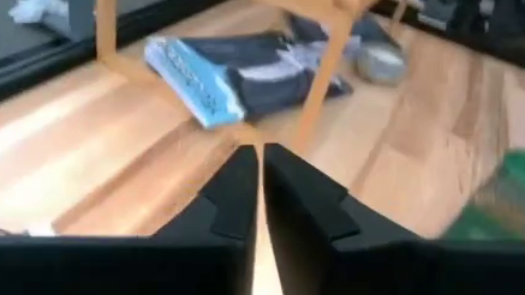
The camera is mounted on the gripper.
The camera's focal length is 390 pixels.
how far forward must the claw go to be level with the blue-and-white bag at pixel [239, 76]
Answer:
33.5 centimeters
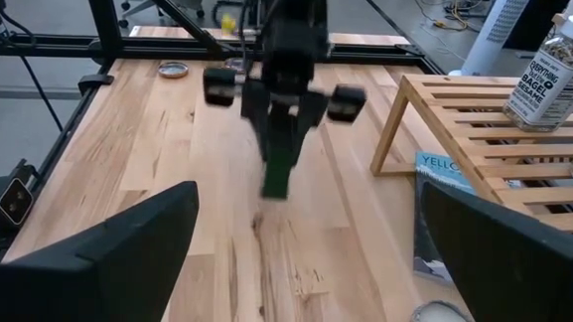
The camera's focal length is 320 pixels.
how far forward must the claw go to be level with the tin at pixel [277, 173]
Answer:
20.7 centimeters
